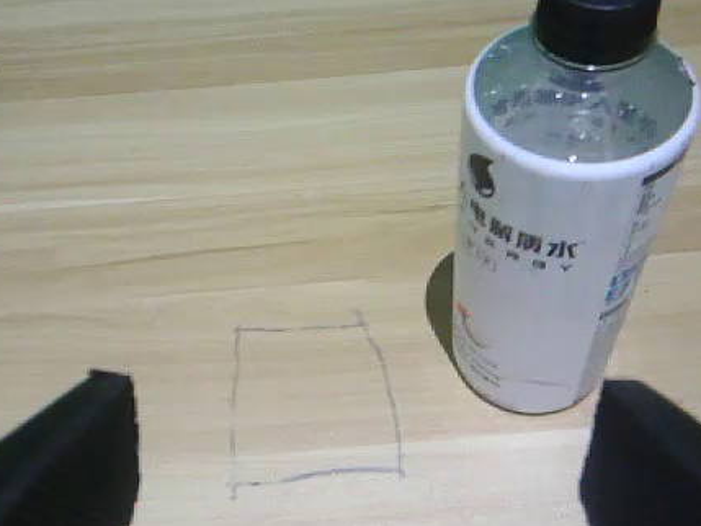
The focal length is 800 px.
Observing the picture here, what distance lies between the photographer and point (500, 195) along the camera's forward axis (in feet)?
0.754

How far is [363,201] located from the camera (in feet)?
1.327

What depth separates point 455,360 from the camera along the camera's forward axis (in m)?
0.348

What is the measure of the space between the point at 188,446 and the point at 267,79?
225 millimetres

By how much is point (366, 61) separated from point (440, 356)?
0.199 metres

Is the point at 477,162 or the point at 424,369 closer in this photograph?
the point at 477,162

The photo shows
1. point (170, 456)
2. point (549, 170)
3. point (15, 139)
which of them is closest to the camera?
point (549, 170)

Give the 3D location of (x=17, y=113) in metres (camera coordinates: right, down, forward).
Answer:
(-0.189, -0.085, 0.463)

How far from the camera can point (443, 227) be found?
1.282ft

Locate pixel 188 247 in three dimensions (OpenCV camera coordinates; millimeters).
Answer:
(-79, -8, 396)

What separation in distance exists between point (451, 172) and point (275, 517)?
193 millimetres

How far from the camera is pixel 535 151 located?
0.702ft

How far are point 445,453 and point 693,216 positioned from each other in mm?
170

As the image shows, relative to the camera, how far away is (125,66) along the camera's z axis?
1.574ft

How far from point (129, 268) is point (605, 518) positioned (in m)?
0.311

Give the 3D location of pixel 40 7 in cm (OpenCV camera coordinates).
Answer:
(-19.8, -16.4, 52.1)

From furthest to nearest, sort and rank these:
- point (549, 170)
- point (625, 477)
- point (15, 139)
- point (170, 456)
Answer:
1. point (15, 139)
2. point (170, 456)
3. point (549, 170)
4. point (625, 477)

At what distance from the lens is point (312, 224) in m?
0.398

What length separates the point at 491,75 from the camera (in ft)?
0.745

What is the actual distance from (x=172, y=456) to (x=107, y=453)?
0.766 ft

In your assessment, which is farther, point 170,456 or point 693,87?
point 170,456

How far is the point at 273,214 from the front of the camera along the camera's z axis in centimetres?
40.4

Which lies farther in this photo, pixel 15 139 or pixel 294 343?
pixel 15 139
